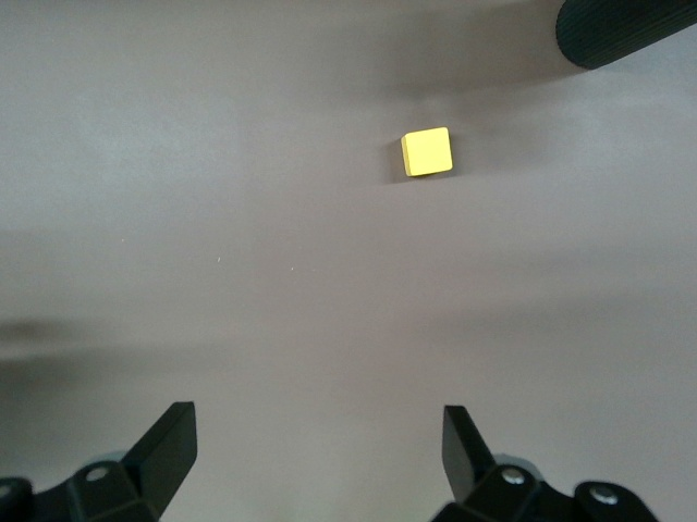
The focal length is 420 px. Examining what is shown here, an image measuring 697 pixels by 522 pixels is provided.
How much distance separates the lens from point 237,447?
0.619m

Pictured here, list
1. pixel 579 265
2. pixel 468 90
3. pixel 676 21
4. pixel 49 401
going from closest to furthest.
1. pixel 676 21
2. pixel 468 90
3. pixel 579 265
4. pixel 49 401

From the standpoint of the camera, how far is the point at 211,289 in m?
0.575

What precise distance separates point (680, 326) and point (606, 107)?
1.048 ft

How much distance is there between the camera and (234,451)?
0.620 m

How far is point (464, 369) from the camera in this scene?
59.2cm

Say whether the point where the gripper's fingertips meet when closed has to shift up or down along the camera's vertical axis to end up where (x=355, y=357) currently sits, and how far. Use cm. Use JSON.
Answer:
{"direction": "down", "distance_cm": 7.3}

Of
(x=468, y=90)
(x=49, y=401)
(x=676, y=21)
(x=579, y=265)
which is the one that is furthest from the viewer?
(x=49, y=401)

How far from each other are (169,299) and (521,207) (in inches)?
19.27

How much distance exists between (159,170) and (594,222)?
1.884 feet

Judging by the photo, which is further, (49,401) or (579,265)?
(49,401)

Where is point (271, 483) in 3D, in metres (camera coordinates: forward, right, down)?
(0.630, -0.120, 0.332)

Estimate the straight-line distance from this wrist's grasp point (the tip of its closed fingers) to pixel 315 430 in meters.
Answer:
0.487

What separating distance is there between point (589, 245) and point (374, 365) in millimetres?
334

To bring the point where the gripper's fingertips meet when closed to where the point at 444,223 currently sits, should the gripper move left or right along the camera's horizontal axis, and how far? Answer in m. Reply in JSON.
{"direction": "right", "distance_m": 0.134}

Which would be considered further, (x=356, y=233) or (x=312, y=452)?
(x=312, y=452)

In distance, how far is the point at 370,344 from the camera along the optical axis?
0.587 meters

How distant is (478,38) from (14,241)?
0.662 m

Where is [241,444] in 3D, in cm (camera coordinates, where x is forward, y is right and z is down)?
(61.8, -16.2, 26.8)

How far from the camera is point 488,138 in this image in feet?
1.756

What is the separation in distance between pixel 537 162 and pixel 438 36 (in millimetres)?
201

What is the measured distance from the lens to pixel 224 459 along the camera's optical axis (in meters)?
0.623

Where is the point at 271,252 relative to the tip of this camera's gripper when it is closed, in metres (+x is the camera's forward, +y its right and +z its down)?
(0.401, -0.096, -0.073)

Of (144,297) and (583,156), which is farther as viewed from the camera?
(144,297)

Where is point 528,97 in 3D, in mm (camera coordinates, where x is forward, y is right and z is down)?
(526, 223, -208)

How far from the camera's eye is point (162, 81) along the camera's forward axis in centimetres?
52.6

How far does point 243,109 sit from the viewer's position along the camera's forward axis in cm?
53.1
